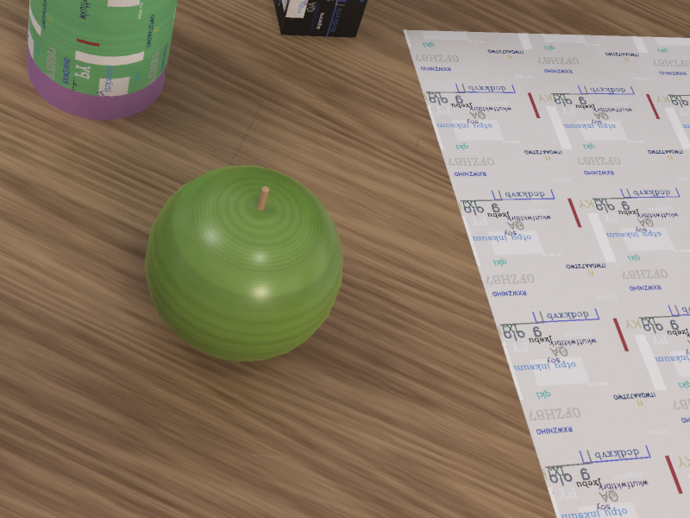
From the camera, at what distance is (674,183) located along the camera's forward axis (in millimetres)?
592

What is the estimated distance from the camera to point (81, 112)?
1.737ft

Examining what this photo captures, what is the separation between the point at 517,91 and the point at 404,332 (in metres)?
0.162

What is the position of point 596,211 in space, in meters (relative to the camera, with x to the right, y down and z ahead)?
(0.115, -0.022, 0.569)

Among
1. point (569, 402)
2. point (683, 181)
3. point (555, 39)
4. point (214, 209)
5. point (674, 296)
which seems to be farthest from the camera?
point (555, 39)

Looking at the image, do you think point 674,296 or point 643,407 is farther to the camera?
point 674,296

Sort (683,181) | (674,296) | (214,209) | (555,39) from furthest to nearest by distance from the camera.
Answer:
(555,39) > (683,181) > (674,296) > (214,209)

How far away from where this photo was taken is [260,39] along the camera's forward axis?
58.6 centimetres

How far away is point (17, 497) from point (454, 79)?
294 mm

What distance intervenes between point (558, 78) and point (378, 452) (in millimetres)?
240

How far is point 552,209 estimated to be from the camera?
0.564m

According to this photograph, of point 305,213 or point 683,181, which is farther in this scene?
point 683,181

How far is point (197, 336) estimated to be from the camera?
1.452 feet

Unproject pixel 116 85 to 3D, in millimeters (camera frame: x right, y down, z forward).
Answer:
(-96, -72, 519)

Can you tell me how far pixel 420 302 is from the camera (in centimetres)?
51.5

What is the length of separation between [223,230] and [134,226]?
0.086m

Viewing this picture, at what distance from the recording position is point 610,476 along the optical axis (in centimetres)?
48.6

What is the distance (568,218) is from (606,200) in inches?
0.98

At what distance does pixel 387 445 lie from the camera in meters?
0.471

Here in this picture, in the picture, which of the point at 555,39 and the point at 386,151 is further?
the point at 555,39

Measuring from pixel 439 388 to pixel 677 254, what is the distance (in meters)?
0.146

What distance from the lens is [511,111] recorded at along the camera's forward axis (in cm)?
59.6

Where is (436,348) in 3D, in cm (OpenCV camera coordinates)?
(3.7, 3.6, 50.3)
